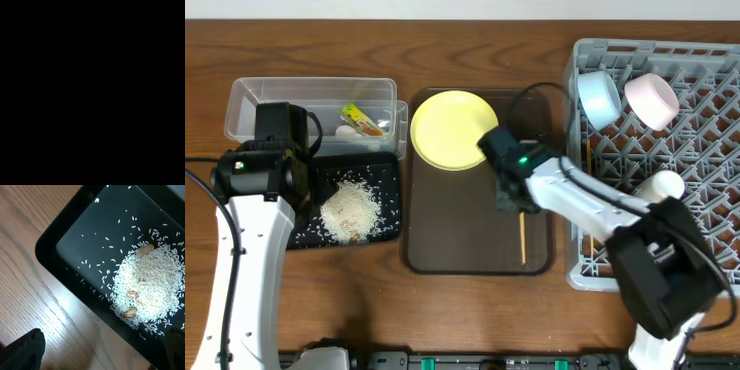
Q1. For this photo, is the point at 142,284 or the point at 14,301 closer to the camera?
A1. That's the point at 142,284.

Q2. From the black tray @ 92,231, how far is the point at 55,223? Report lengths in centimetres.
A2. 5.9 centimeters

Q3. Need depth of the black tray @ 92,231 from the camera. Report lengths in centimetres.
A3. Looks like 26.1 centimeters.

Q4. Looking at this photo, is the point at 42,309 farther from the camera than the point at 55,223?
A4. Yes

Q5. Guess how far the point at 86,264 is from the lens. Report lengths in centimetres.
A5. 26.8 centimeters.

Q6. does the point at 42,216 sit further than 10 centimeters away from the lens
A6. Yes

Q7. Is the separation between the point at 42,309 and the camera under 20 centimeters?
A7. No

